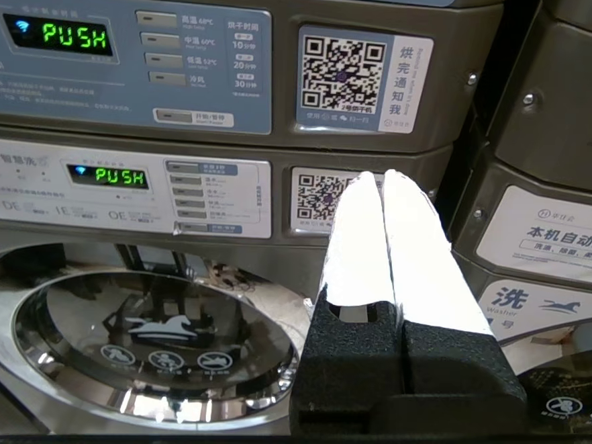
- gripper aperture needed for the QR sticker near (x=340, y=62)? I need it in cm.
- 6.1cm
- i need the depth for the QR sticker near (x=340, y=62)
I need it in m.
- 0.329m
